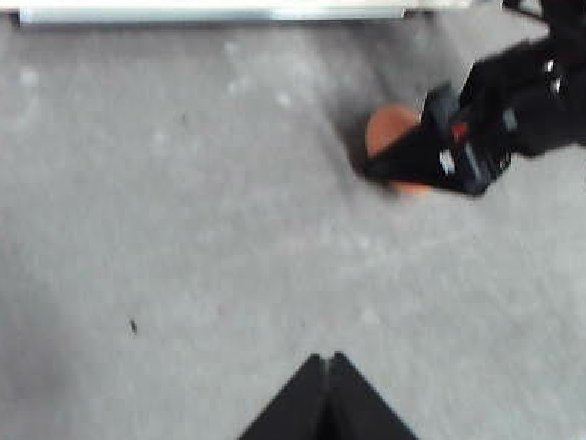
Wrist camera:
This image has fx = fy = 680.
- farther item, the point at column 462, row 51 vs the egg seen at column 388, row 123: point at column 462, row 51
